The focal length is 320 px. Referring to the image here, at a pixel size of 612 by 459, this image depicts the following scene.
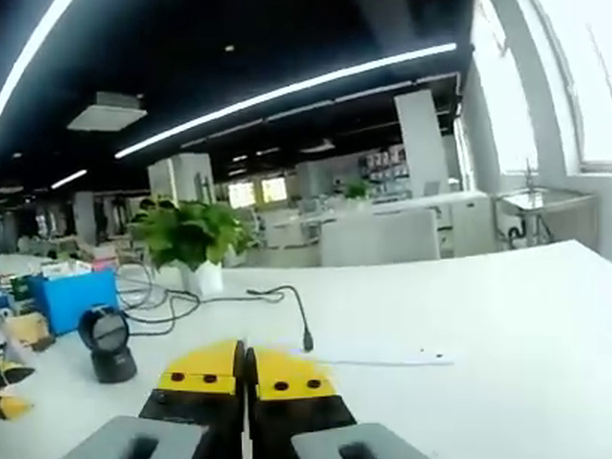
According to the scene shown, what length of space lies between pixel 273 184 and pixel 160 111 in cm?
209.9

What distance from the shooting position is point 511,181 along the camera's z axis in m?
2.870

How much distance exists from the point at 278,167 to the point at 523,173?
142.44 inches

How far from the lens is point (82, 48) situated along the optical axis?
6.897ft

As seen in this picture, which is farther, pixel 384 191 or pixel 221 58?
pixel 384 191

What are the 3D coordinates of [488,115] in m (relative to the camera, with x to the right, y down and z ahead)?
(2.404, -1.354, 3.389)

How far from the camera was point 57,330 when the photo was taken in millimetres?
590

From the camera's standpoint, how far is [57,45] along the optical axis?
1.890 metres

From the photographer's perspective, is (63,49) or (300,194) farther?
(300,194)

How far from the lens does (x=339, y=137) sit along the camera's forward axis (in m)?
5.151

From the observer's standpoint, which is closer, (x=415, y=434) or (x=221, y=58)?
(x=415, y=434)

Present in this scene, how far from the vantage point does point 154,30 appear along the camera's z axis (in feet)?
7.327

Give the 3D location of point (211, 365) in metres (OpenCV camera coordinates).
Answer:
(-0.026, 0.041, 0.085)

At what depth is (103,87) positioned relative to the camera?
9.600 ft

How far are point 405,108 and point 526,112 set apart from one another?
307.3cm

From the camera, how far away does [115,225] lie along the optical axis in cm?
480.1

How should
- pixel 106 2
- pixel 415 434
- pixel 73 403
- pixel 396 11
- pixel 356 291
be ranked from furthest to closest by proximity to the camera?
pixel 396 11, pixel 106 2, pixel 356 291, pixel 73 403, pixel 415 434

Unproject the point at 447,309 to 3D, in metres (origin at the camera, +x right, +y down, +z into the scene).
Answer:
(0.296, 0.170, 0.601)

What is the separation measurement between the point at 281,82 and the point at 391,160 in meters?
2.329

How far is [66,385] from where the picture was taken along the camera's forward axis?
0.391 metres

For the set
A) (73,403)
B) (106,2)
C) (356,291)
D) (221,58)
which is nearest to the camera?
(73,403)

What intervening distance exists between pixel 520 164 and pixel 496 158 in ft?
3.615

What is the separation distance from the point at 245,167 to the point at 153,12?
3.127m
